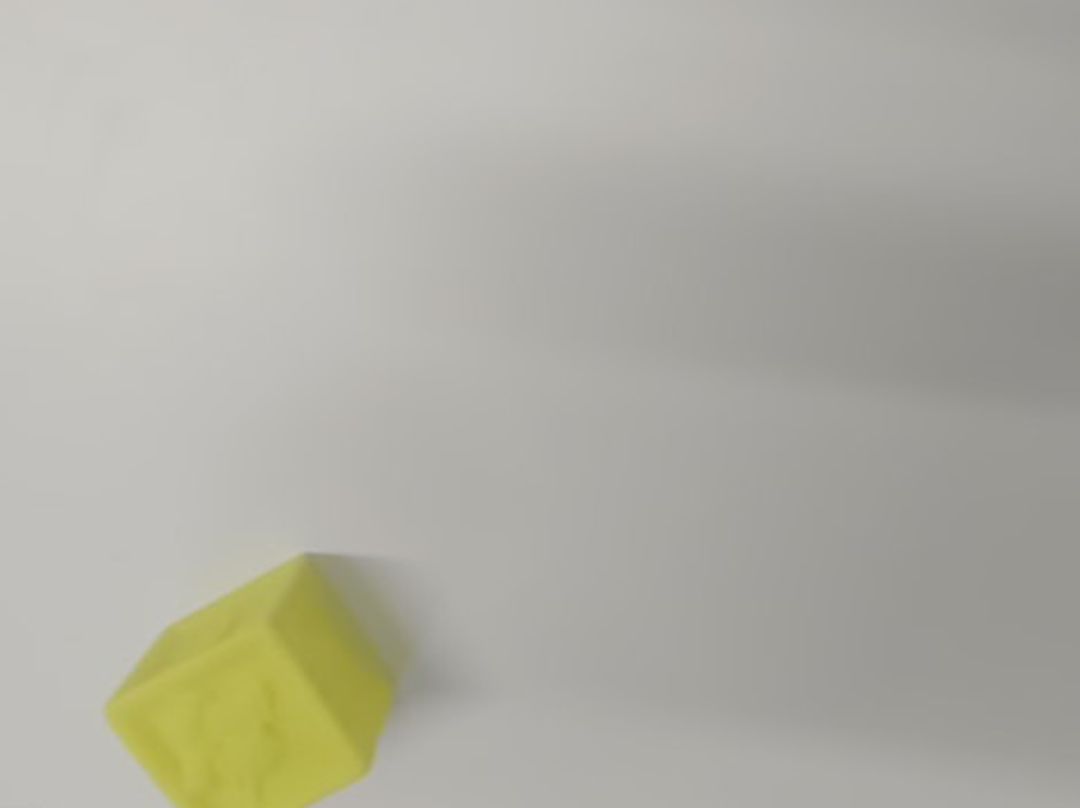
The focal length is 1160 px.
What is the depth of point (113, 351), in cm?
34.0
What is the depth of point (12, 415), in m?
0.347
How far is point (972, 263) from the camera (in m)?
0.328
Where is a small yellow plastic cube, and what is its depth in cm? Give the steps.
Position in the image: (254, 710)
Edge pixels: (152, 776), (363, 636)
Size in the image = √((363 - 152)² + (776 - 636)²) = 253 px
True size ≈ 7.4 cm
Depth = focal length · true size / size in the image = 1160 · 7.4 / 253 = 33.9 cm
